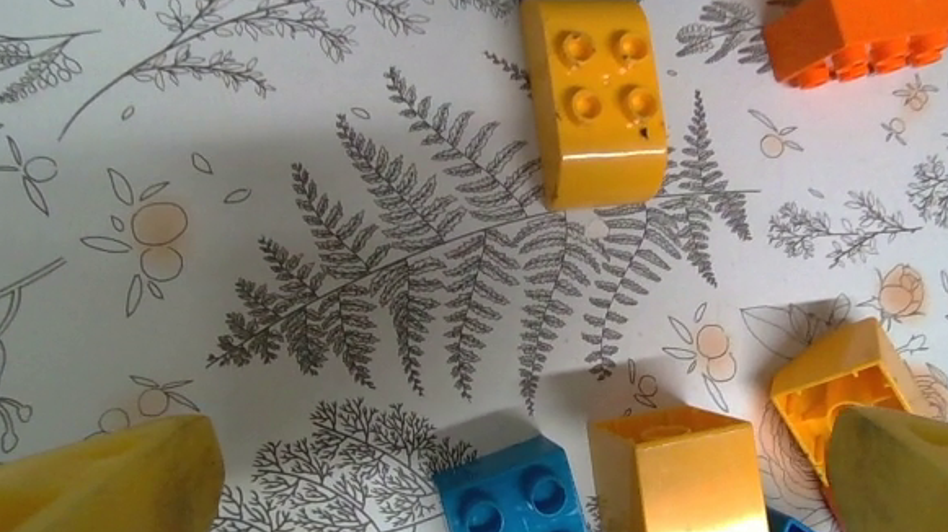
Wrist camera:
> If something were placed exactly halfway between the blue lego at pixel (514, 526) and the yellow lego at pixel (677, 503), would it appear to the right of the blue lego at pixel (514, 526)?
yes
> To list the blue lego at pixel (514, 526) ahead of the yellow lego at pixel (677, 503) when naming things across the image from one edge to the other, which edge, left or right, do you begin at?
left
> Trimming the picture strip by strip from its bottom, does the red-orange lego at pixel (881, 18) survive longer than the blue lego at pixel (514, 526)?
yes
